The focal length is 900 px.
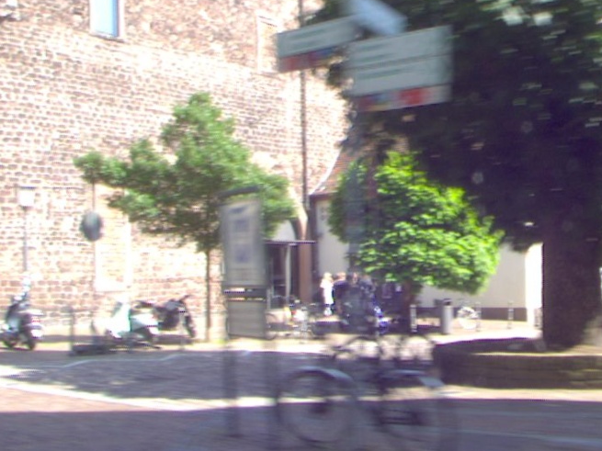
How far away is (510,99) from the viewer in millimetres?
11558

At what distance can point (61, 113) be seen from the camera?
3104cm

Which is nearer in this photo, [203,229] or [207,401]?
[207,401]

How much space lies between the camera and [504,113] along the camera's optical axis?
1131 cm

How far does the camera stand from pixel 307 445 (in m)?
7.39

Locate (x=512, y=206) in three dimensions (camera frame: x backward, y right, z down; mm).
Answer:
(-12911, 3094, -275)

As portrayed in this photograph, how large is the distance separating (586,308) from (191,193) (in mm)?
11698

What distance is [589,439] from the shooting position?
24.7 feet

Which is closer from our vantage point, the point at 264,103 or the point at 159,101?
the point at 159,101

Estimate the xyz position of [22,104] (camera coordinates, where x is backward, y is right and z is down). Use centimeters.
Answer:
(-3013, -868, -362)

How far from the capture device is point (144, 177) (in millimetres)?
22627

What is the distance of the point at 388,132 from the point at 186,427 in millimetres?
4958

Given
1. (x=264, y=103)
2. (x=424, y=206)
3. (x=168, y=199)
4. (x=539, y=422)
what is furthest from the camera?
(x=264, y=103)

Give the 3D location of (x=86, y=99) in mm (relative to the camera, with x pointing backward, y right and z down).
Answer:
(-31748, -7073, -4019)

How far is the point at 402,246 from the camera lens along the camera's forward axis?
2676cm

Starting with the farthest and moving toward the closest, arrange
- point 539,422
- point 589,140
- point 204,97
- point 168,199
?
point 204,97 → point 168,199 → point 589,140 → point 539,422

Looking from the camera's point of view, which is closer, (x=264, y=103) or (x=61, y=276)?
(x=61, y=276)

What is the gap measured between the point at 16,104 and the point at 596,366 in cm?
2376

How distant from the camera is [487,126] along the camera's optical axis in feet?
38.0

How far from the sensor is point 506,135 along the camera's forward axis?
1253cm

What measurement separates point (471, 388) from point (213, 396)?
3296mm

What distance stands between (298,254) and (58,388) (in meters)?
26.4

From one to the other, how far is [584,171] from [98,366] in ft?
29.0
